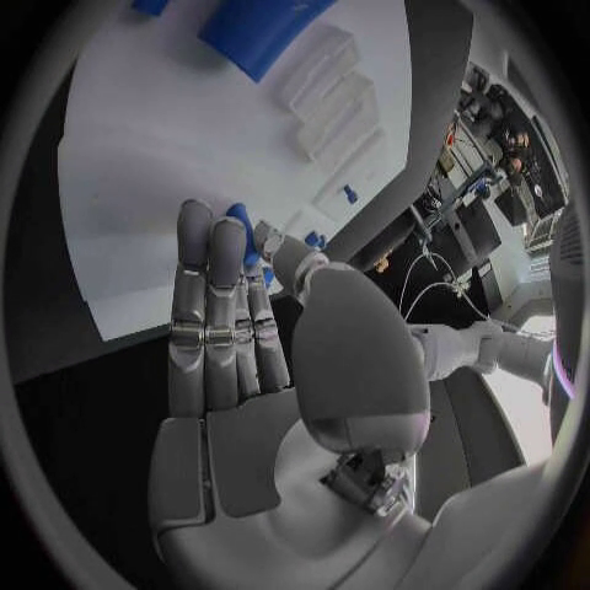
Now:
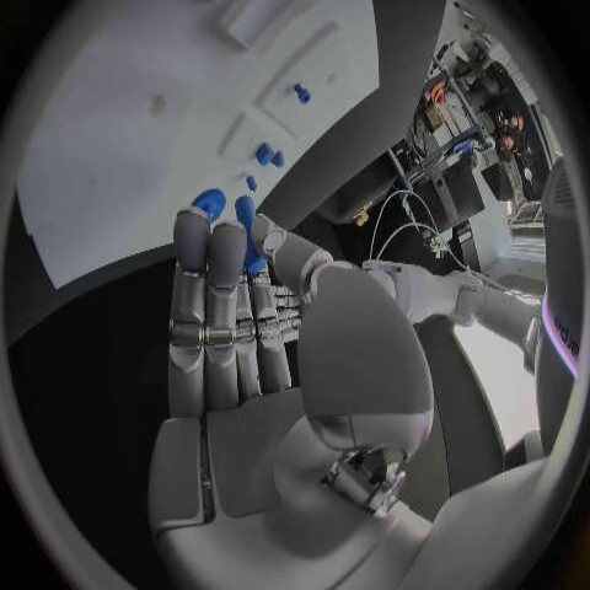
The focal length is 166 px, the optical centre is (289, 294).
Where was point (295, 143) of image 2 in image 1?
[336, 227]
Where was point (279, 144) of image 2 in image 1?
[324, 230]
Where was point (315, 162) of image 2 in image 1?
[348, 234]
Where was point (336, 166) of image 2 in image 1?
[364, 232]
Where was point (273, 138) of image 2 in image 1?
[321, 227]
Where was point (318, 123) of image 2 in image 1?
[356, 207]
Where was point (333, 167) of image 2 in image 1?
[362, 234]
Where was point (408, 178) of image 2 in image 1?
[426, 224]
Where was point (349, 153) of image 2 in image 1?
[376, 220]
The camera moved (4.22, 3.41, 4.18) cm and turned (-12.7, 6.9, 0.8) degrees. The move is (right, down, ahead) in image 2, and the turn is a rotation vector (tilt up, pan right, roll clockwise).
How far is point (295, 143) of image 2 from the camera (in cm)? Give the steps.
Same point in image 1: (336, 227)
Lens distortion: too large to triangulate
Depth ≈ 23.5 cm
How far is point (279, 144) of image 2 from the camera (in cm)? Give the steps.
Same point in image 1: (324, 230)
Lens distortion: too large to triangulate
Depth ≈ 21.7 cm
